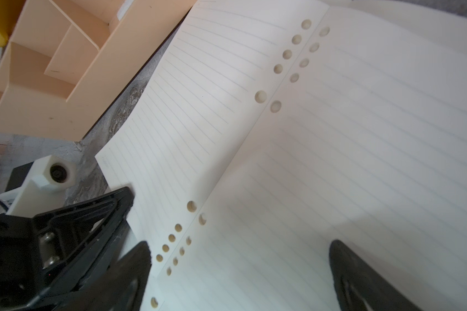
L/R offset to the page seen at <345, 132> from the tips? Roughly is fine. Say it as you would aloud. Six centimetres to the right.
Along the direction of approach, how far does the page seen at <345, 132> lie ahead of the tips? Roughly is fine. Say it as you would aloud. Four centimetres.
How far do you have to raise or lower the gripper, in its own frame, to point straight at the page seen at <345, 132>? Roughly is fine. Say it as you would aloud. Five centimetres up.
